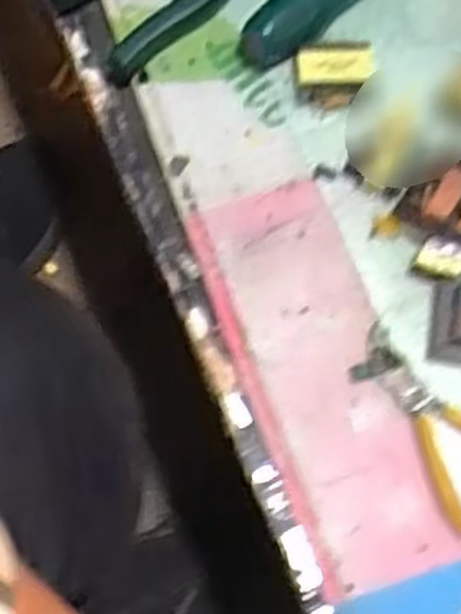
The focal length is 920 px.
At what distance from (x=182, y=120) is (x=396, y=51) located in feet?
0.417

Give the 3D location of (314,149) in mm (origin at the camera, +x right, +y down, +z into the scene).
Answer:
(44, -83, 494)

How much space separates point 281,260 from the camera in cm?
47.5

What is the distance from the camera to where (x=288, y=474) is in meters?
0.440

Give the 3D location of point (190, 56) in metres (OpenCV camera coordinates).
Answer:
(-0.022, -0.138, 0.514)

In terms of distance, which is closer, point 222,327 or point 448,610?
point 448,610

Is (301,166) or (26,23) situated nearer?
(301,166)

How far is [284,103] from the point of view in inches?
19.78

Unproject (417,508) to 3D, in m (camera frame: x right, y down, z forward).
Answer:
(0.087, 0.095, 0.436)

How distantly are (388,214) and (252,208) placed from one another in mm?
69

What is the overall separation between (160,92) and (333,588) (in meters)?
0.274

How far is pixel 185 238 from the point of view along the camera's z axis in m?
0.482

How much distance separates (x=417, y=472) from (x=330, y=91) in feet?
0.665

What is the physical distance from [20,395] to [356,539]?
207mm

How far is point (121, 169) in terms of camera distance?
496 millimetres

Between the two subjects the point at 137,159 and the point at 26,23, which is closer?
the point at 137,159

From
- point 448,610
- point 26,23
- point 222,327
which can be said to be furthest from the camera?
point 26,23

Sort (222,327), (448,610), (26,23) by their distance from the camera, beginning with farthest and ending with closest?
(26,23), (222,327), (448,610)

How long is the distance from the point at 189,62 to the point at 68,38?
0.071 meters

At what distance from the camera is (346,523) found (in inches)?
17.07

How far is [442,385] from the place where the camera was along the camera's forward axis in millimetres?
452

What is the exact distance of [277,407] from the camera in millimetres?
451

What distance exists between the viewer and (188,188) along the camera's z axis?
1.603 ft
